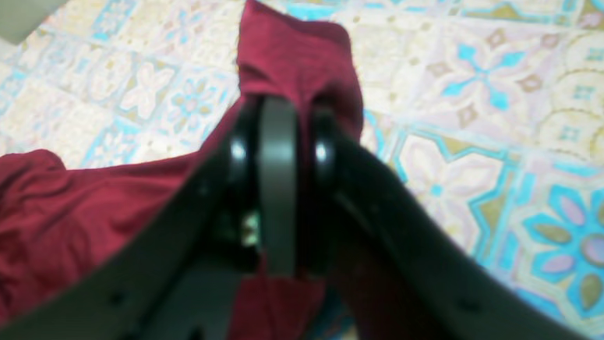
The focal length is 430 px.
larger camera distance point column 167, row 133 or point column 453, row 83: Point column 167, row 133
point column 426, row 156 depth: 29.6 cm
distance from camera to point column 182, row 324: 6.8 cm
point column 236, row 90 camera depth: 41.5 cm
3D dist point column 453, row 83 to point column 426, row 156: 6.0 cm
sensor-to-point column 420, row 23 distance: 34.5 cm
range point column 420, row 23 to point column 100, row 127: 38.2 cm
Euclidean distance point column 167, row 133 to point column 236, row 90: 8.8 cm
